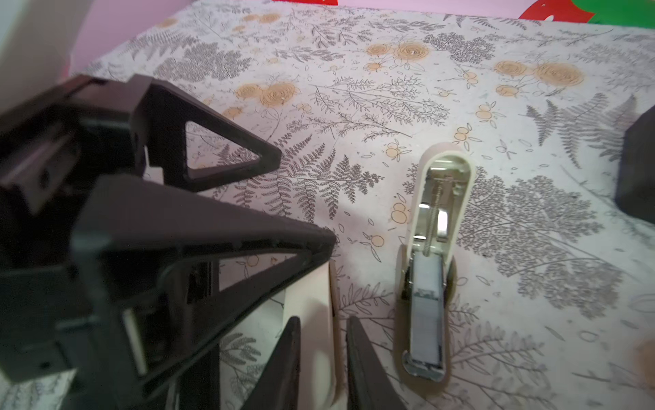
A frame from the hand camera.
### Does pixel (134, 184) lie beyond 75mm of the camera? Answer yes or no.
No.

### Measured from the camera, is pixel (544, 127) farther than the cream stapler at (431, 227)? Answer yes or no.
Yes.

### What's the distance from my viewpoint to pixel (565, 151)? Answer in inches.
7.1in.

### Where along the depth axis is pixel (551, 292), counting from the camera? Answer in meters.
0.130m.

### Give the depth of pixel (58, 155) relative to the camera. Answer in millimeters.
68mm.

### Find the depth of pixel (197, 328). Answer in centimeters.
7.9cm.

